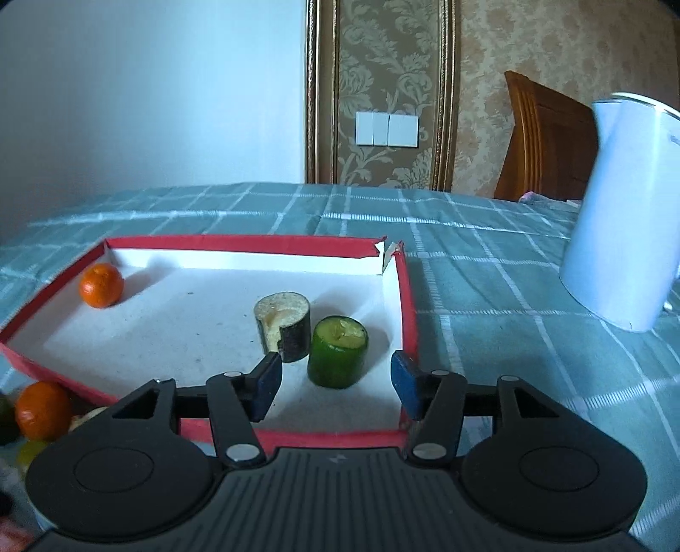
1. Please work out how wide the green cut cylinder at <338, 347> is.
3.2cm.
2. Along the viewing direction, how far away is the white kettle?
23.1cm.
